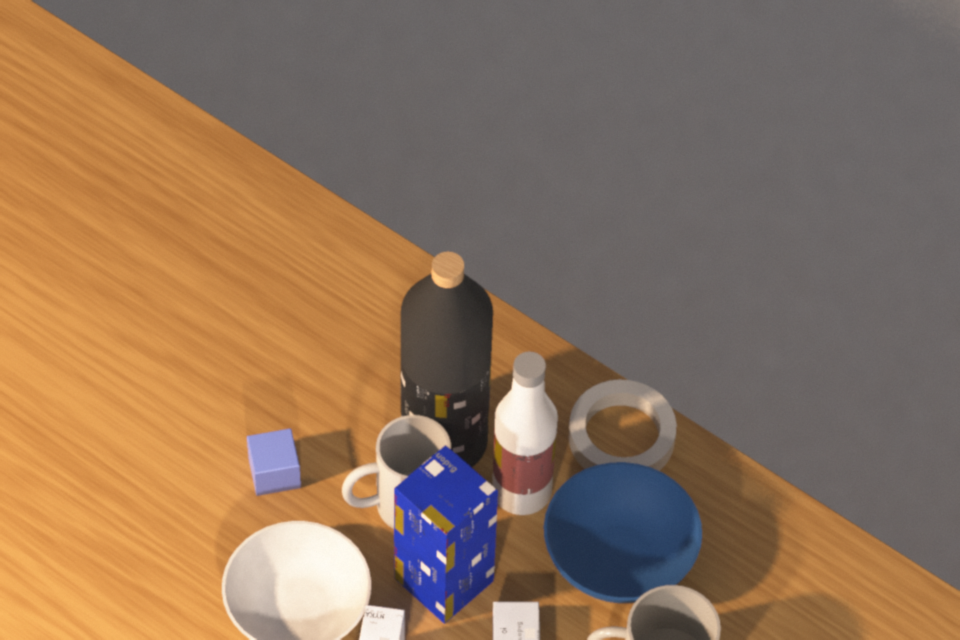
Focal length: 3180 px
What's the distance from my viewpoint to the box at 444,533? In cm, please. 294 cm.
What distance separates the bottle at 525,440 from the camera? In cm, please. 304 cm.
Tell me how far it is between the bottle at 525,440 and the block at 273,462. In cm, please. 27 cm.
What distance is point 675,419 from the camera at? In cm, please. 320 cm.
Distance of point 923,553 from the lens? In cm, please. 418 cm.
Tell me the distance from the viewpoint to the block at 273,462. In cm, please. 314 cm.
